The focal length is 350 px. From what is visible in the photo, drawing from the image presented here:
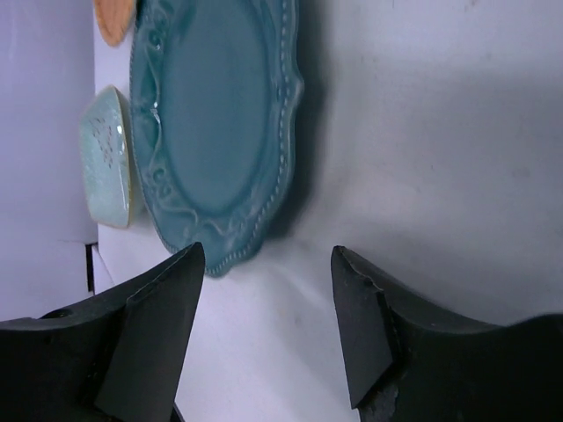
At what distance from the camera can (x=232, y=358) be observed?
9.28 inches

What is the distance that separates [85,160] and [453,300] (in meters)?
0.478

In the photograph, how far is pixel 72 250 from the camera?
0.584m

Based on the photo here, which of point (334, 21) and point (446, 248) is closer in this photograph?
point (446, 248)

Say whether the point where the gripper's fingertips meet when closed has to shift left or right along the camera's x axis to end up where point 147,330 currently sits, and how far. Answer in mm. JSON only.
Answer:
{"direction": "left", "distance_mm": 28}

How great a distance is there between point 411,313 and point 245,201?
0.379ft

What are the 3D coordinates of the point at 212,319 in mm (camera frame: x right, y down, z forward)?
(-51, 76, 254)

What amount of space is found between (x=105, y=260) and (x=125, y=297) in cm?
50.0

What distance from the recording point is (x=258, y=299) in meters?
0.203

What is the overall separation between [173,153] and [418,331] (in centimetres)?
23.2

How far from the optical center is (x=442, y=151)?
0.109 m

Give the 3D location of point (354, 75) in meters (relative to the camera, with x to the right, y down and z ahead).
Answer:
(0.028, -0.054, 0.132)

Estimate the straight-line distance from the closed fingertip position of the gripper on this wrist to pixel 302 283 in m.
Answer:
0.031

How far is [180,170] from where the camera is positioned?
0.824 feet

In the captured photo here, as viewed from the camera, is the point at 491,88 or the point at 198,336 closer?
the point at 491,88

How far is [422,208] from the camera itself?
11.7 cm

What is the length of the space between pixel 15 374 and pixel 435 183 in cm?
11.4

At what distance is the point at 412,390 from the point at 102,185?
0.457m

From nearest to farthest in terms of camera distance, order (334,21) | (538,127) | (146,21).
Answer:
(538,127) → (334,21) → (146,21)

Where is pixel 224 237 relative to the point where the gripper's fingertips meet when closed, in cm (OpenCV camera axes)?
(-2.5, -0.5, 4.2)

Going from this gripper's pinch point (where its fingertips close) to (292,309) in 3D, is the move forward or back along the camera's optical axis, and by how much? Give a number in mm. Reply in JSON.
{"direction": "forward", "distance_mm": 29}

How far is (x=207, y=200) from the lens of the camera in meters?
0.224

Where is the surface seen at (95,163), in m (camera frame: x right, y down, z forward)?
(-0.244, -0.068, 0.447)

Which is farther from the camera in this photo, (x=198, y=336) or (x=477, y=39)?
(x=198, y=336)

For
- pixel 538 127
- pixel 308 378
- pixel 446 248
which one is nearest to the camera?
pixel 538 127

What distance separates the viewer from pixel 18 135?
47.4 cm

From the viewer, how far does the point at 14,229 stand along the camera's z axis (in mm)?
518
